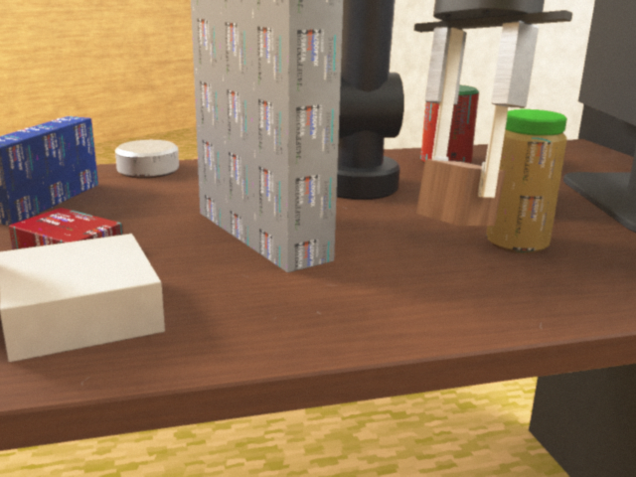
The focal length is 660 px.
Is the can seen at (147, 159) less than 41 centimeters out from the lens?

nope

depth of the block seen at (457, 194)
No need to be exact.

roughly 48 centimeters

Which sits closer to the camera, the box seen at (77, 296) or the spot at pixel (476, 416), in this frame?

the box seen at (77, 296)

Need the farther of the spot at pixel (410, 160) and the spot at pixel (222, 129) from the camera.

the spot at pixel (410, 160)

